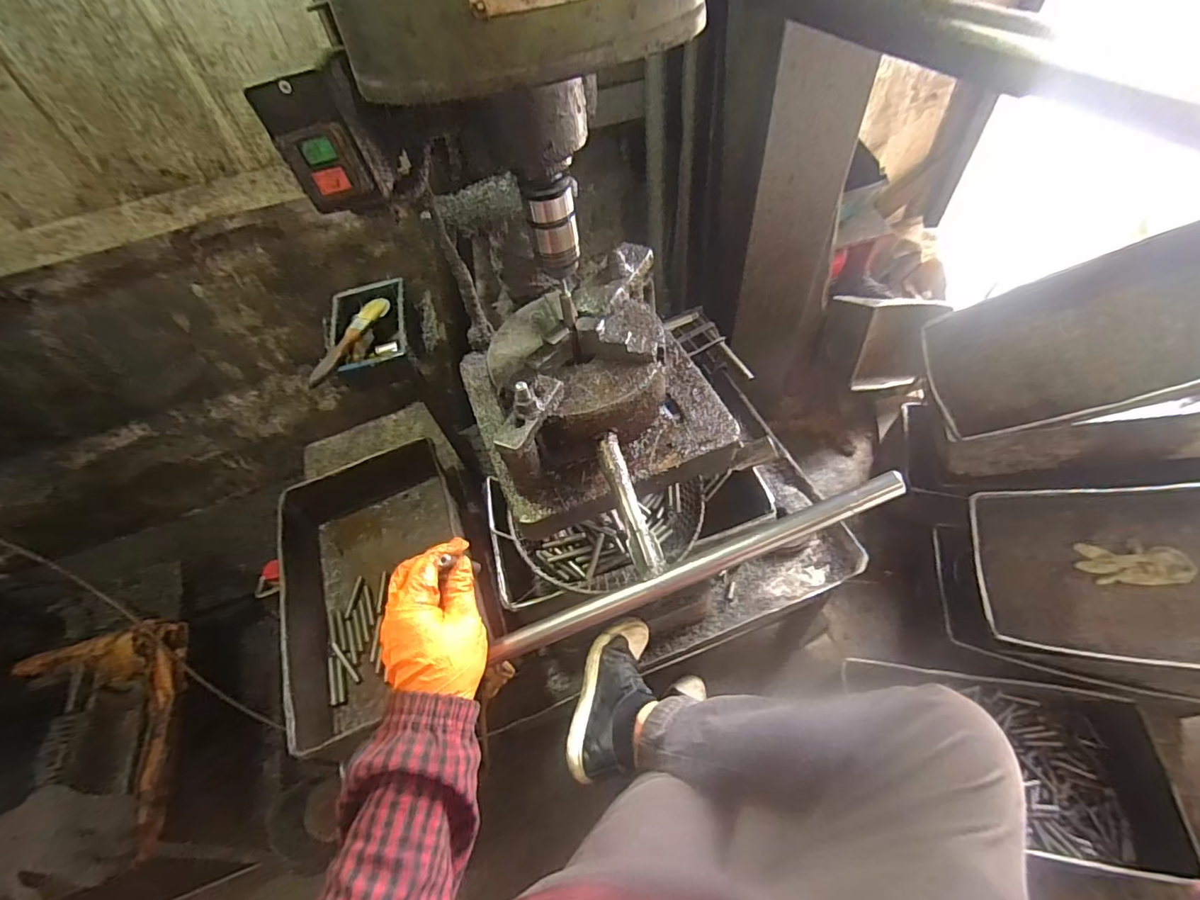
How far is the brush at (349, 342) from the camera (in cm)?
65.4
